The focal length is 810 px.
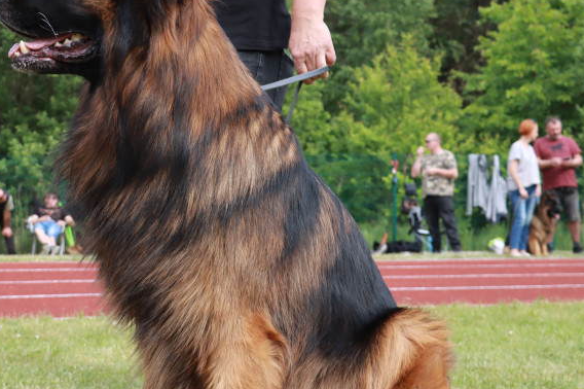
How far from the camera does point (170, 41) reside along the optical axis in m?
2.53

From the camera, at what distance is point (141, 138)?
2.56 metres

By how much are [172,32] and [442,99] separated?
23834 mm

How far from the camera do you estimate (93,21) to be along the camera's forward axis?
8.52 ft

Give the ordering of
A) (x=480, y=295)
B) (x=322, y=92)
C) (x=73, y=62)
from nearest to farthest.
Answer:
1. (x=73, y=62)
2. (x=480, y=295)
3. (x=322, y=92)

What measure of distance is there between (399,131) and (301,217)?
22.3m

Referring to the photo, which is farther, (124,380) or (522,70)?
(522,70)

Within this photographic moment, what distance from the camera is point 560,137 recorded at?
50.6 feet

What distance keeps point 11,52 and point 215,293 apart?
42.5 inches

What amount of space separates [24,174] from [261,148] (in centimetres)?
1526

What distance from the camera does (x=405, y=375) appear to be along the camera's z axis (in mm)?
2766

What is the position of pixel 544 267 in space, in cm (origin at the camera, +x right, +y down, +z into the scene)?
(404, 117, 1349)

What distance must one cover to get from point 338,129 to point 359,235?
24.4 m

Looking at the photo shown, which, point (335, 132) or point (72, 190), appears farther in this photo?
point (335, 132)

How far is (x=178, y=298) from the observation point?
2.53 m

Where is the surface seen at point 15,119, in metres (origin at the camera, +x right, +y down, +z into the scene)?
(-8.36, -2.26, 23.95)

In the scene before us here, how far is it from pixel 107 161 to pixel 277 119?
1.94 feet

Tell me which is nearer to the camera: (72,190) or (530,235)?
(72,190)

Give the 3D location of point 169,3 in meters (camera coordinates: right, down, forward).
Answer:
(-0.38, -0.59, 2.50)

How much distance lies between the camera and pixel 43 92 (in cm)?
2417

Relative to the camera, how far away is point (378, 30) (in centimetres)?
3417

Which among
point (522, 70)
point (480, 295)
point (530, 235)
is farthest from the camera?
point (522, 70)

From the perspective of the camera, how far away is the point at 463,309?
813 centimetres
